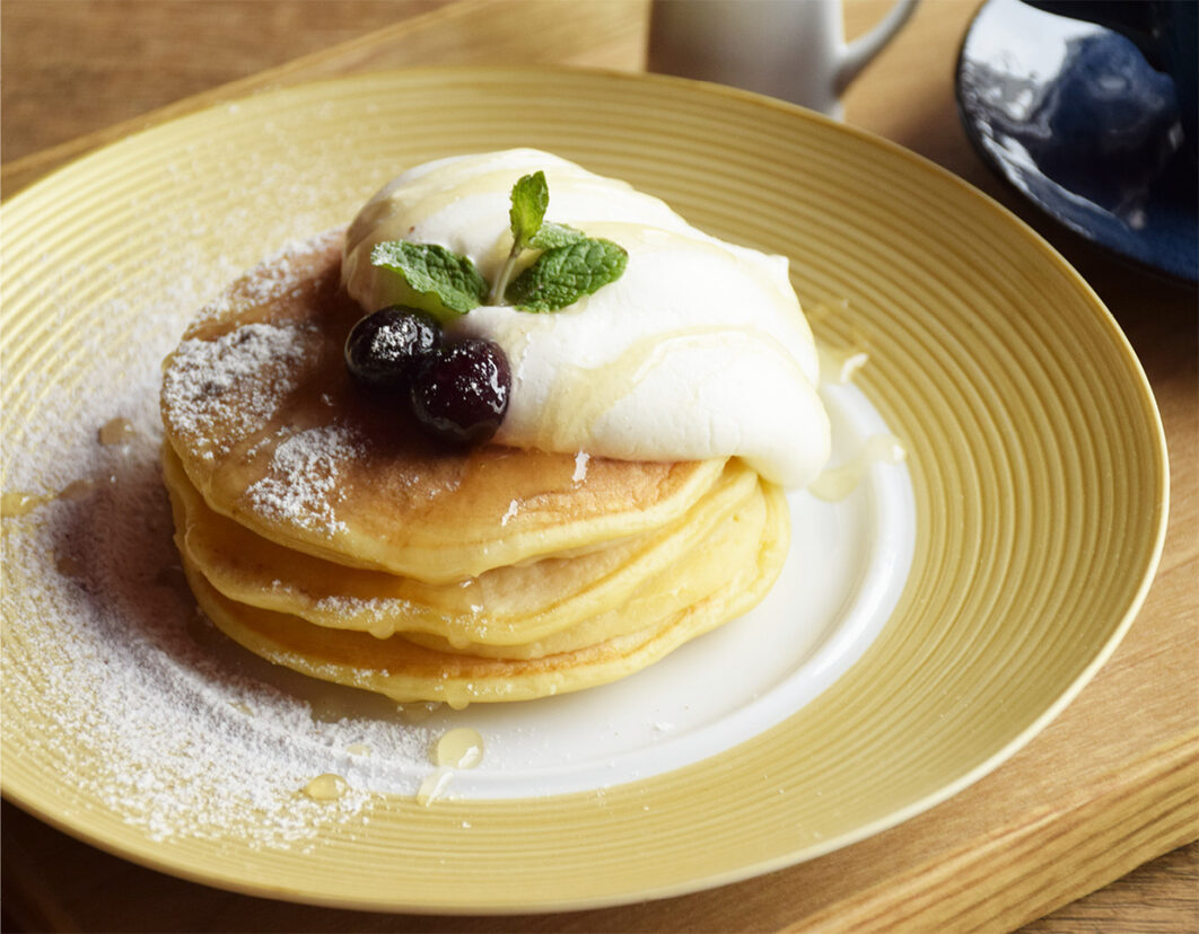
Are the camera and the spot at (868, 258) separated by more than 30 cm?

yes

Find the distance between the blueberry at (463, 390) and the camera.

35.5 cm

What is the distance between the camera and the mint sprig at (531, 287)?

37.3 cm

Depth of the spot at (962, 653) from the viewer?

36.7 cm

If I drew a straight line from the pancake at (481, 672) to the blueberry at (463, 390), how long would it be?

5.3 cm

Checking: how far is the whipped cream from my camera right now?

36.9 cm

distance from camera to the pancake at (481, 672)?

37.1 cm

